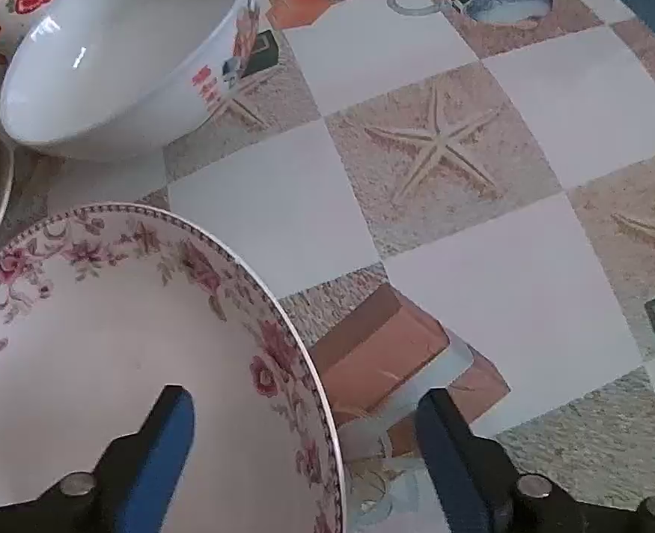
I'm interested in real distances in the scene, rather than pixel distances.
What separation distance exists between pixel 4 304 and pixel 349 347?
137mm

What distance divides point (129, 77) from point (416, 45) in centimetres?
12.0

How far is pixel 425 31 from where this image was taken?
0.552 ft

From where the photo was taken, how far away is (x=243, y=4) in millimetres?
123

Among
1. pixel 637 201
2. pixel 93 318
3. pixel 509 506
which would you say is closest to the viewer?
pixel 509 506

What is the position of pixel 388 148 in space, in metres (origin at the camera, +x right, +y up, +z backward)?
(0.021, 0.040, -0.154)

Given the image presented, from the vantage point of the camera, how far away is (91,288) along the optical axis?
153 mm

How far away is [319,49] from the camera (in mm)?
177

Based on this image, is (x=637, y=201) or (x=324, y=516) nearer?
(x=324, y=516)

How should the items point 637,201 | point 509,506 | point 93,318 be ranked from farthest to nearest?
point 93,318
point 637,201
point 509,506

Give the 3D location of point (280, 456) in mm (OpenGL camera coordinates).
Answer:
(-13, -53, -120)

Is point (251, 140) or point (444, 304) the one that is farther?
point (251, 140)

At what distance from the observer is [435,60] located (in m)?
0.162

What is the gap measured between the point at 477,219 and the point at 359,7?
0.112 meters

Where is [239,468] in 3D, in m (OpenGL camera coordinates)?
(-0.025, -0.059, -0.124)

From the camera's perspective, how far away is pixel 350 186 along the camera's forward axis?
6.01 inches

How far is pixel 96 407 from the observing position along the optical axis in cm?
14.1

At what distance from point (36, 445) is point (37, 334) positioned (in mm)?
44

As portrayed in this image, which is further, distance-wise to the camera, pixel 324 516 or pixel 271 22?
pixel 271 22

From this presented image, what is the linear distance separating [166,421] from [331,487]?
0.133 feet

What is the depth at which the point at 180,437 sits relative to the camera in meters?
0.099

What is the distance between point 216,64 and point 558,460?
154 mm

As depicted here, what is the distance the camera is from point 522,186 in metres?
0.139
